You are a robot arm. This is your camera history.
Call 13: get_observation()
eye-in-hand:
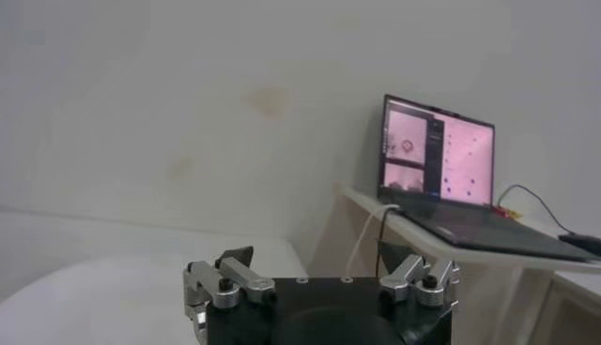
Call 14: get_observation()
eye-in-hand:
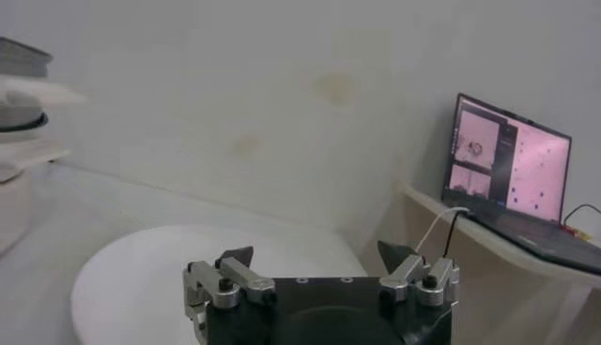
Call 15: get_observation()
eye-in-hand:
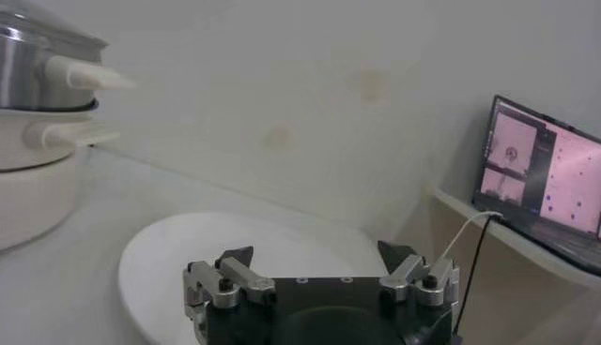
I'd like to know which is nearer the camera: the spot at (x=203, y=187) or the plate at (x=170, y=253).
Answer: The plate at (x=170, y=253), it seems.
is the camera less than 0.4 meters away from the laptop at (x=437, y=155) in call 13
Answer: no
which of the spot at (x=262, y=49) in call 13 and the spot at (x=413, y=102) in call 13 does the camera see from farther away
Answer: The spot at (x=413, y=102) in call 13 is further away.
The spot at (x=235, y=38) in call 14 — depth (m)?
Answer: About 0.624 meters from the camera.
